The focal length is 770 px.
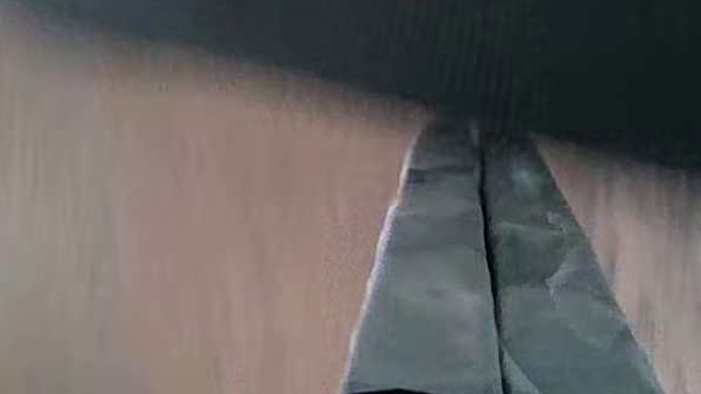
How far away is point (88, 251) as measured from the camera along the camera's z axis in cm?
31.0

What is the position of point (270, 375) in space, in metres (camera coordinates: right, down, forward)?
(-0.031, 0.070, 0.305)

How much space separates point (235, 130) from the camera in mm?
286

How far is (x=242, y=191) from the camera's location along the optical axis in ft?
0.952

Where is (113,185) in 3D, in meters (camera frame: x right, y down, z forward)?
(-0.090, -0.005, 0.302)

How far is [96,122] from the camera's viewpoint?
297 millimetres

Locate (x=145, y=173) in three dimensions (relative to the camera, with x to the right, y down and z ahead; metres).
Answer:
(-0.077, -0.009, 0.297)

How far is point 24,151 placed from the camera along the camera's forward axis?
1.007 ft

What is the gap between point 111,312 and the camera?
31.4cm

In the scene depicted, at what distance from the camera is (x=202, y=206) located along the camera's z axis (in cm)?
29.5

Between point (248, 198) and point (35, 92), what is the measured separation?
92 mm

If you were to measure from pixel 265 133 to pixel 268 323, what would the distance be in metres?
0.074

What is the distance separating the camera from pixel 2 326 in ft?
1.073

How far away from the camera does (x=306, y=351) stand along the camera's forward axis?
0.981ft
